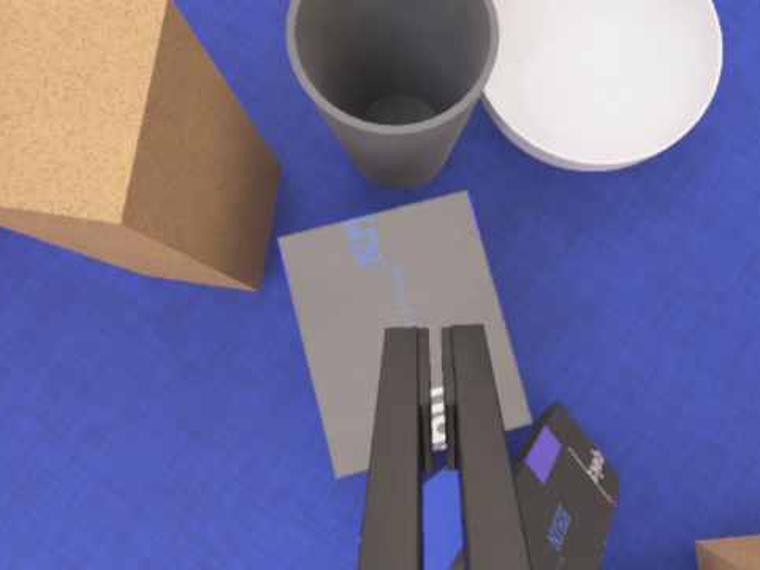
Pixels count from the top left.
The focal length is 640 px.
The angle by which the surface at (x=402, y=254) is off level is 0 deg.
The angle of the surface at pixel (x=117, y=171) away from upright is 90 deg.
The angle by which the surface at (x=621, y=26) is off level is 42 deg.
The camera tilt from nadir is 8 deg.
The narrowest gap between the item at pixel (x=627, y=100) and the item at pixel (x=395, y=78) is 0.2 inches.
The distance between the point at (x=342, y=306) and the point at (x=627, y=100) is 7.9 inches.
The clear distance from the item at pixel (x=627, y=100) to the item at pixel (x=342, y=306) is 1.8 inches.
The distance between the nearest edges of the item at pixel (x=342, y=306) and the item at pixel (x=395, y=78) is 0.8 inches.
